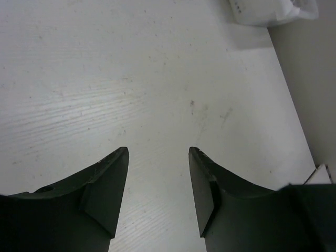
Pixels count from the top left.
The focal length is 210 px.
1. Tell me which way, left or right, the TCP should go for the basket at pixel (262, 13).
right
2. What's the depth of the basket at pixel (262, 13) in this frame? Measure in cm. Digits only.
41.2
